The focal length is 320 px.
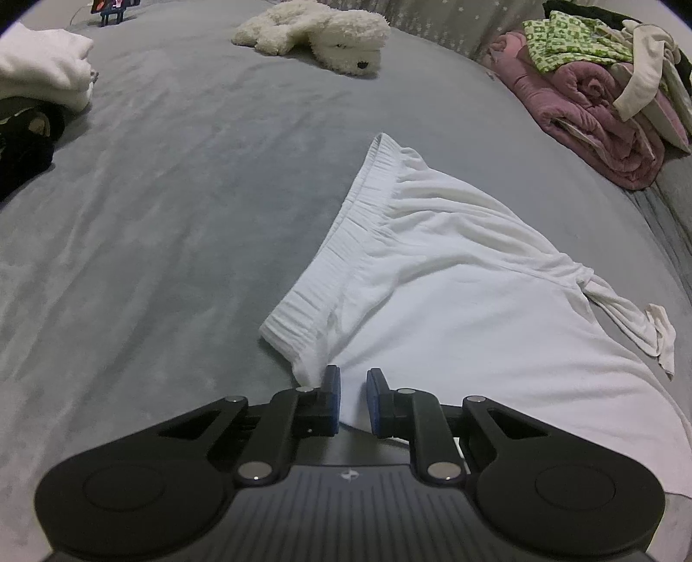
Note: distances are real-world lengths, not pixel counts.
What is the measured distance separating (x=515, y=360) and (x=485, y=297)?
52mm

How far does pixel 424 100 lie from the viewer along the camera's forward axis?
452mm

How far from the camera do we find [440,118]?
42.5 cm

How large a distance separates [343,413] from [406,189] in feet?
0.611

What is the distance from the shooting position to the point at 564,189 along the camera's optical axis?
0.460m

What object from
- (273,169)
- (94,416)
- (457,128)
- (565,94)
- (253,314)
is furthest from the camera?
(565,94)

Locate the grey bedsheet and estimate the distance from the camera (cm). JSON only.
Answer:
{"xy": [173, 216], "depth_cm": 18.5}

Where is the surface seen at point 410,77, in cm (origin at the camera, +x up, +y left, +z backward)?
(43.7, -12.3, -52.0)

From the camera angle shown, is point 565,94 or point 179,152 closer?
point 179,152

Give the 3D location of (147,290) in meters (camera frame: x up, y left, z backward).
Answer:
(0.005, 0.112, -0.155)

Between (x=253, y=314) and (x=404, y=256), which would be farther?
(x=404, y=256)

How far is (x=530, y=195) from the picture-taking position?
1.250 feet

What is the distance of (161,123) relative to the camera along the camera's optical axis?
0.761 ft

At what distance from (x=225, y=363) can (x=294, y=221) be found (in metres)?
0.109

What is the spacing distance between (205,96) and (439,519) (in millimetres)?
388

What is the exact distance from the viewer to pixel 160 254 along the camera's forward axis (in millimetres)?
168

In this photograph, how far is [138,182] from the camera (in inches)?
7.47

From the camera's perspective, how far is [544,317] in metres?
0.236
